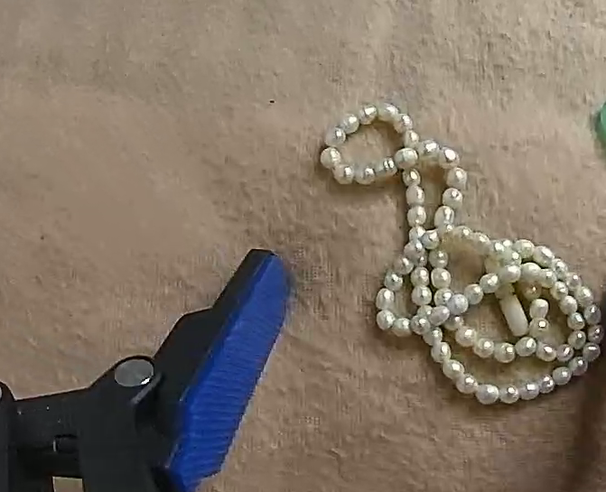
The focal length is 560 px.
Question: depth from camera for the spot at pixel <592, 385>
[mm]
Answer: about 106 mm

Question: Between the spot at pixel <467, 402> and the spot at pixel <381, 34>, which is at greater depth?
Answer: the spot at pixel <381, 34>

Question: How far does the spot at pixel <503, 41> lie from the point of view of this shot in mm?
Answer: about 128 mm

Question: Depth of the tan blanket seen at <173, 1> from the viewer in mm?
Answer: about 147 mm

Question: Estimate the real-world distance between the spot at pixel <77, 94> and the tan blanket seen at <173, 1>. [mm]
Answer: about 39 mm

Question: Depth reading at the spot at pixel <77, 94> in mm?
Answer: about 144 mm

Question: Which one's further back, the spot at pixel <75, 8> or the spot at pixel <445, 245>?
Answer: the spot at pixel <75, 8>

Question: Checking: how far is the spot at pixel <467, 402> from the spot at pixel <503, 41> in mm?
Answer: about 89 mm

